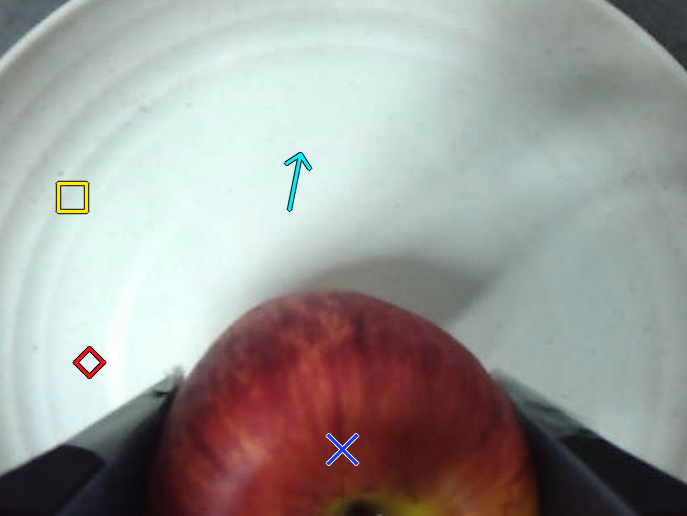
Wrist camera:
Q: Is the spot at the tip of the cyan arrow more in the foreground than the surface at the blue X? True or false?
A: False
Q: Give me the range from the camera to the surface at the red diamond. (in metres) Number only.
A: 0.145
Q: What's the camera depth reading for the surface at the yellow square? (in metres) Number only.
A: 0.136
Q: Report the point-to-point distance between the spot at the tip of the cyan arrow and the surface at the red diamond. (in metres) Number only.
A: 0.071
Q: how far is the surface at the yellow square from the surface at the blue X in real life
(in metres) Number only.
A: 0.090
